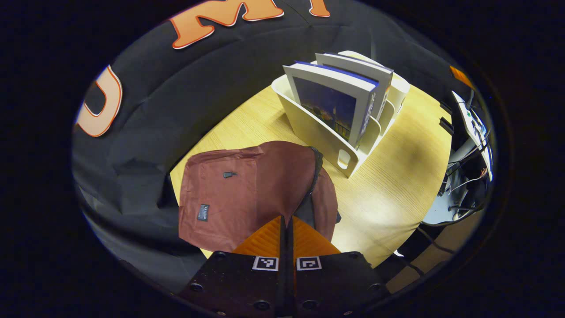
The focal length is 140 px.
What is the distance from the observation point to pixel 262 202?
300mm

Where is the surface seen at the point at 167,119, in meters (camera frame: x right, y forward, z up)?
(-0.369, 0.327, 0.154)

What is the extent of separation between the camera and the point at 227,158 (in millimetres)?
354

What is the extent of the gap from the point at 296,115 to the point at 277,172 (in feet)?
0.481

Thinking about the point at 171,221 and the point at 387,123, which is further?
the point at 171,221

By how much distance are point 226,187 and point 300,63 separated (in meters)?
0.352

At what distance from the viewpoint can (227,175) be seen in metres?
0.341

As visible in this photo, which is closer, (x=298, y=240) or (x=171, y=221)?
(x=298, y=240)

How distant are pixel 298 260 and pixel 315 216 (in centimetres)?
22.1

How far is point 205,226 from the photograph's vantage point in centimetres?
28.6

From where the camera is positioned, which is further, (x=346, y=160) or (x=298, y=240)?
(x=346, y=160)

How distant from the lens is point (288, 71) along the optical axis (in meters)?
0.208

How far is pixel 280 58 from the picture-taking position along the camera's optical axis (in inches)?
16.76

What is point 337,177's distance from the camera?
329mm

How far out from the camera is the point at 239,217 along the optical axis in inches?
11.95

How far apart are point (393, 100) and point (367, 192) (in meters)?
0.289

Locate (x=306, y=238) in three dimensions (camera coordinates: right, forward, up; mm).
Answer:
(20, 95, -69)

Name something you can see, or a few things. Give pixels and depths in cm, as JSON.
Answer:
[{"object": "table", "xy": [397, 185], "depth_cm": 26.7}]
